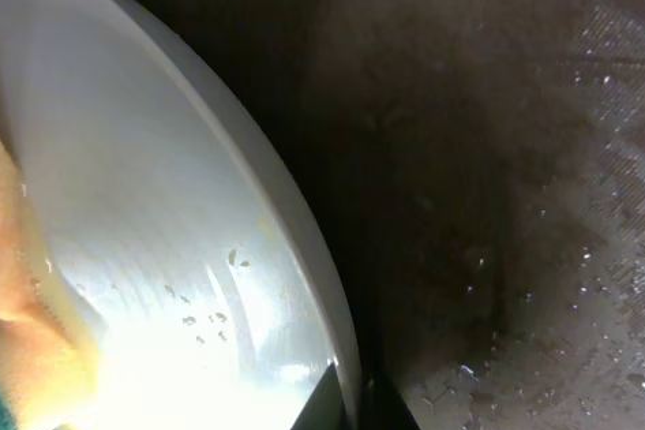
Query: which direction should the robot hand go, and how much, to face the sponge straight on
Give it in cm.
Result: left by 10.6cm / down by 3.1cm
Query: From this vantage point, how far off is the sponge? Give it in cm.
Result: 13.6cm
